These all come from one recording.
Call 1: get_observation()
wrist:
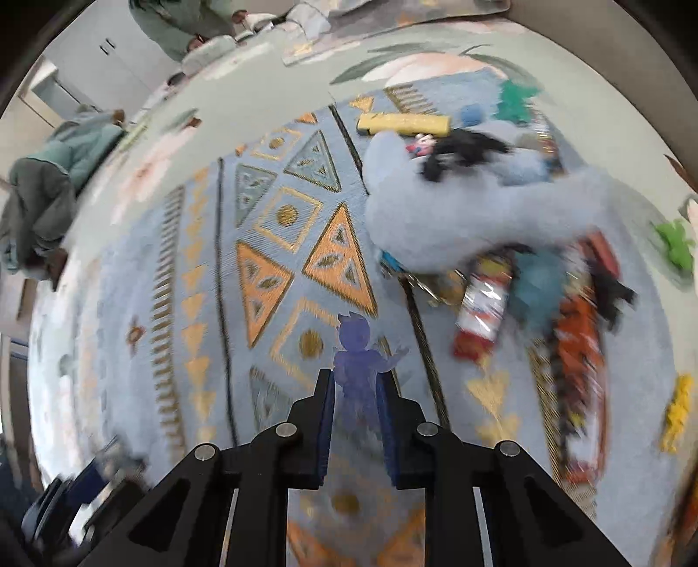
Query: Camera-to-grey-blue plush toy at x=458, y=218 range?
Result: About 4.1 in.
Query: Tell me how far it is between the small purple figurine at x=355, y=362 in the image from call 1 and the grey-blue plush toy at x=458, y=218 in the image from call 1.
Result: About 3.2 in.
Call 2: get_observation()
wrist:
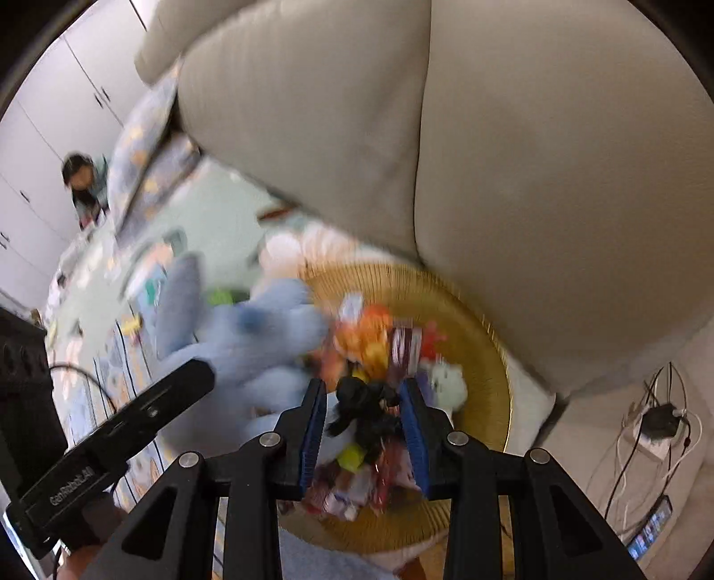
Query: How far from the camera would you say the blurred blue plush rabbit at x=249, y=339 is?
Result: About 5.5 in.
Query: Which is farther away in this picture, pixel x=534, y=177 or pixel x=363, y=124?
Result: Pixel x=363, y=124.
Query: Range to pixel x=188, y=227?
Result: About 20.0 in.
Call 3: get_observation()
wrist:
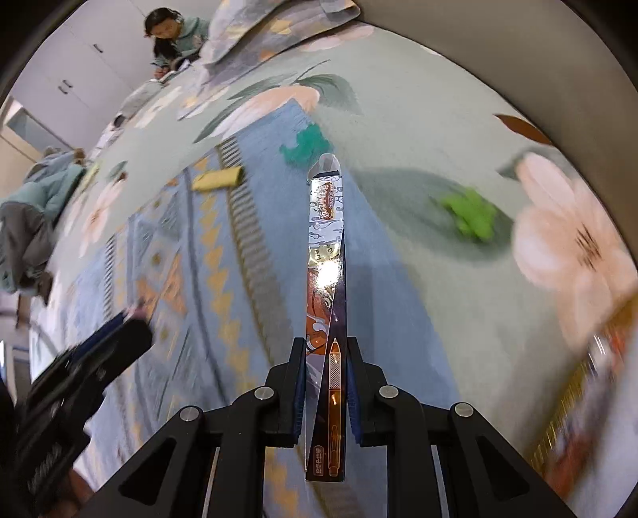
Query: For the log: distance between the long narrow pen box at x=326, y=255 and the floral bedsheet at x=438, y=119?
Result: About 8.7 in.
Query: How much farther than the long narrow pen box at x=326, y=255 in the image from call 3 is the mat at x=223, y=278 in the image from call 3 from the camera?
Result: About 4.0 in.
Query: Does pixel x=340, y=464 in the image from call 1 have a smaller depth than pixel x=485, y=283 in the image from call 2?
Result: Yep.
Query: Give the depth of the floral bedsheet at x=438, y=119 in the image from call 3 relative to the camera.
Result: About 8.0 in.
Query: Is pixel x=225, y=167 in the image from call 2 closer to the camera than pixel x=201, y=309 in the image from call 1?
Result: Nope.
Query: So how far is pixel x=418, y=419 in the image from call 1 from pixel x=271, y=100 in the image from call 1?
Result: About 13.1 in.
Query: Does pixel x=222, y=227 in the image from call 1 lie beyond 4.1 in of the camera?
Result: Yep.
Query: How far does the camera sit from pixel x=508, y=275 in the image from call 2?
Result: About 8.1 in.
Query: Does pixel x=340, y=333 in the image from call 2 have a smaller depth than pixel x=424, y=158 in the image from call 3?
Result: Nope.
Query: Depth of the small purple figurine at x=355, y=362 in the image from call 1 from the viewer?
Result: About 5.0 in.
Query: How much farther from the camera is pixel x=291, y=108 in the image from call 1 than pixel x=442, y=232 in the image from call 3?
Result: 1.4 in.
